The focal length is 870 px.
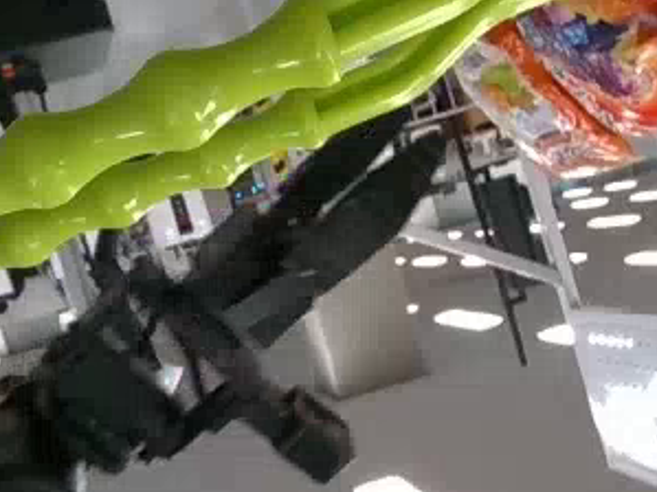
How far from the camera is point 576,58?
723 millimetres

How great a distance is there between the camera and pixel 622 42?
683mm

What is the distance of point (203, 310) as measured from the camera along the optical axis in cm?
47.4

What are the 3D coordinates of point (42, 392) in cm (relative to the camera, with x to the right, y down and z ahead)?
(-17.2, 8.8, 49.8)

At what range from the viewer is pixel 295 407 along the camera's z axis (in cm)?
51.9

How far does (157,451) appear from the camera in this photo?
509 millimetres

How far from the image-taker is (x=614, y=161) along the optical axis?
0.852 metres

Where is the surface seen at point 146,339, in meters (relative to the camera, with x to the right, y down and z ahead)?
(-0.108, 0.055, 0.501)

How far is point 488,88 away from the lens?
2.844 ft

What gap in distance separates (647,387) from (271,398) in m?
0.492

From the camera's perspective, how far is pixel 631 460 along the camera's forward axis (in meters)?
0.920

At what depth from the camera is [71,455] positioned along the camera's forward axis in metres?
0.493

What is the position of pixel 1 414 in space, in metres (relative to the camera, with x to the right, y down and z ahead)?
(-0.204, 0.105, 0.512)
